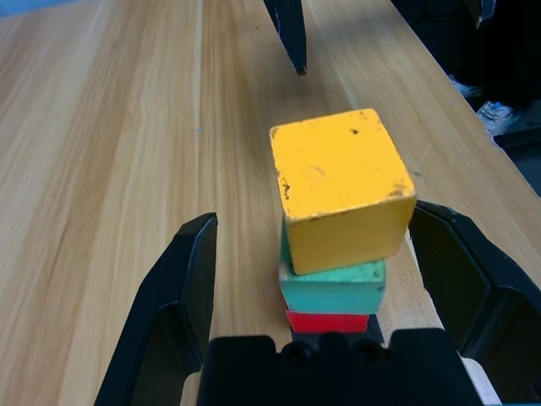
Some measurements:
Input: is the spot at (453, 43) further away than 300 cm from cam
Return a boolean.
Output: false
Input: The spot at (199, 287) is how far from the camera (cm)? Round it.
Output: 9 cm
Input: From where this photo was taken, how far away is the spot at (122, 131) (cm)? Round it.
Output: 31 cm
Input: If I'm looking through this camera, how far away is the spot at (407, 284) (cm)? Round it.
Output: 19 cm
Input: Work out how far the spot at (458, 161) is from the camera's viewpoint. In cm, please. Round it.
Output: 24 cm
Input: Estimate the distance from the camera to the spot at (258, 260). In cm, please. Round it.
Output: 22 cm
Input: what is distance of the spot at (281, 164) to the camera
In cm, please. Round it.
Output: 11 cm
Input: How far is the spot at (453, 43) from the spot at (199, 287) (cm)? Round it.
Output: 176 cm
